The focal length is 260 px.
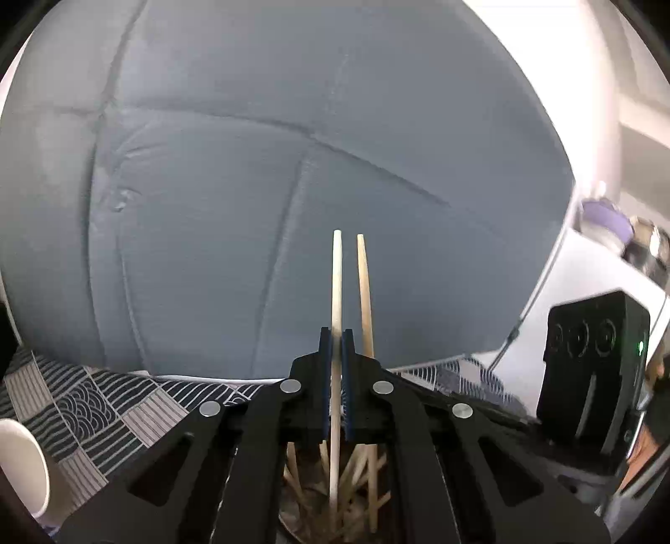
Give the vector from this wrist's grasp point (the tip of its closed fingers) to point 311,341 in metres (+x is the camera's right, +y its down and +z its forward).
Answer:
(-0.033, 0.062, 0.231)

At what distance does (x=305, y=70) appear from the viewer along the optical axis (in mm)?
191

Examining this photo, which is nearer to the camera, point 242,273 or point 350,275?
point 242,273

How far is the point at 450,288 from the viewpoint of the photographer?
44.1 cm

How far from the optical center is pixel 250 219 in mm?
244

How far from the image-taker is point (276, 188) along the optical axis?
0.239m

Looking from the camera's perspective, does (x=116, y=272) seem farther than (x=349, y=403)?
Yes

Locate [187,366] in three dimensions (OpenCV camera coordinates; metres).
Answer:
(-0.201, 0.127, 0.296)

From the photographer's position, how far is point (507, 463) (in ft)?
0.130

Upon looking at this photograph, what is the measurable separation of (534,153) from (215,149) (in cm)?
59.7

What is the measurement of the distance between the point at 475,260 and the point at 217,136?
0.456 m

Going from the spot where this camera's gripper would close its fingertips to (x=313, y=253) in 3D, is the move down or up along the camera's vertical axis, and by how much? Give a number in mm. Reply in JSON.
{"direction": "up", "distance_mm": 58}

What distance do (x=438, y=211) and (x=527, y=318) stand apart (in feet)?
2.190

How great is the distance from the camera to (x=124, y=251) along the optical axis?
199mm

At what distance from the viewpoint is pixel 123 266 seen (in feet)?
0.672

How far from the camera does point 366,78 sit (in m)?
0.216

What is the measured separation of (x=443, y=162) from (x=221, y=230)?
0.289m

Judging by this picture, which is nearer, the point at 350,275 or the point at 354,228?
the point at 354,228

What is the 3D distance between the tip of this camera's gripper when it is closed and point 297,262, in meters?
0.170

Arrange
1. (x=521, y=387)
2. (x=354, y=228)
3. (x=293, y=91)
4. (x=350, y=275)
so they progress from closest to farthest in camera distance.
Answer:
1. (x=293, y=91)
2. (x=354, y=228)
3. (x=350, y=275)
4. (x=521, y=387)

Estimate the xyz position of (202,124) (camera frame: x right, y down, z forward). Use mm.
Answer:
(-118, -133, 180)

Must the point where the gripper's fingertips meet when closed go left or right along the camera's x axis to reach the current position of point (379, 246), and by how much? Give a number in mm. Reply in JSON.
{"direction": "right", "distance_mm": 57}

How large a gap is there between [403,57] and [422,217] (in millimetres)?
216

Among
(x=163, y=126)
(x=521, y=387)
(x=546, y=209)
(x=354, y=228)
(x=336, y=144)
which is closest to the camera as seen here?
(x=163, y=126)

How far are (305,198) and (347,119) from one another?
0.315ft

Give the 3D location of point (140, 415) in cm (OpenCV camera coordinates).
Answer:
(-23.0, 16.8, 20.5)

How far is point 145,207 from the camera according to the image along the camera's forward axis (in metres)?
0.192
